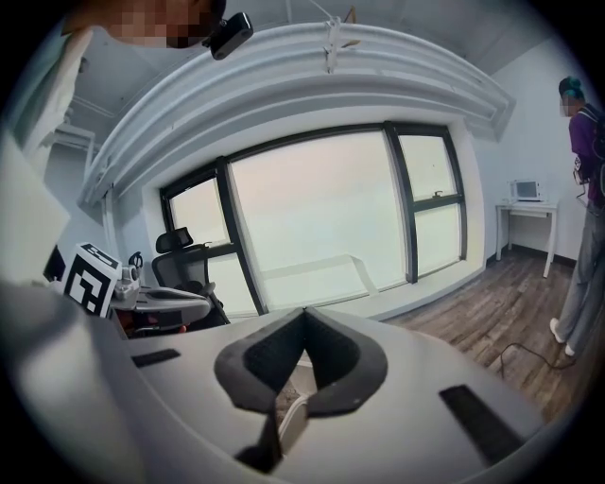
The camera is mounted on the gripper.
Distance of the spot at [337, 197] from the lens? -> Its depth is about 131.7 centimetres.
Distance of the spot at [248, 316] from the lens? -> Its depth is about 146.8 centimetres.
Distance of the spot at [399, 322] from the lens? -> Its depth is about 100.0 centimetres.
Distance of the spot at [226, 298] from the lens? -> Its depth is about 150.2 centimetres.
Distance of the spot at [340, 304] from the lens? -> Its depth is about 137.4 centimetres.
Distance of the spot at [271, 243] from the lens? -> Its depth is about 140.8 centimetres.
